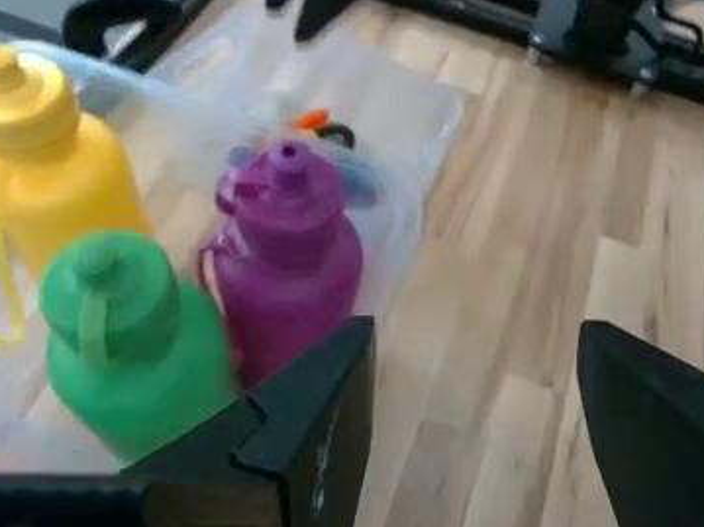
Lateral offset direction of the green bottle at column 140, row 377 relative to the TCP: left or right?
left
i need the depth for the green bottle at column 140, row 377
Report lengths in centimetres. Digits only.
25.0
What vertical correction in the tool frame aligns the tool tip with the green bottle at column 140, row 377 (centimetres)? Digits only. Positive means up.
-7.8
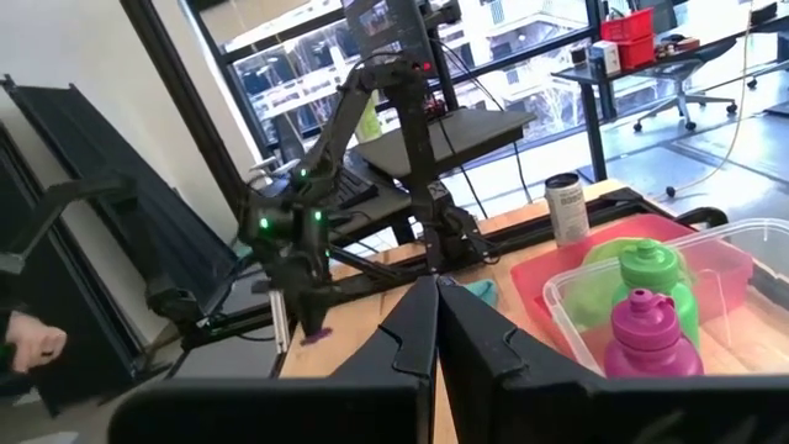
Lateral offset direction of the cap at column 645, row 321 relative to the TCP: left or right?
right
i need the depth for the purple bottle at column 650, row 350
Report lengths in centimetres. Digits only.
30.6
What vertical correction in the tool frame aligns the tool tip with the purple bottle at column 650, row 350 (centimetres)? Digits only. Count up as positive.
-14.4
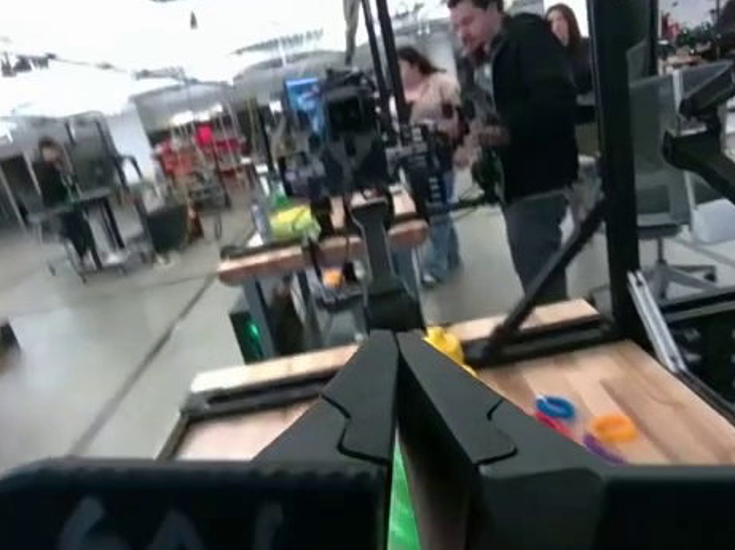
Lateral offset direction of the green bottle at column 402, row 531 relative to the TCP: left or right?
right
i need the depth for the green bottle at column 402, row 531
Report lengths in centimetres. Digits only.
38.8
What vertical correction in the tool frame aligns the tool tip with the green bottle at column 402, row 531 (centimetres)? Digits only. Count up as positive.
-26.0
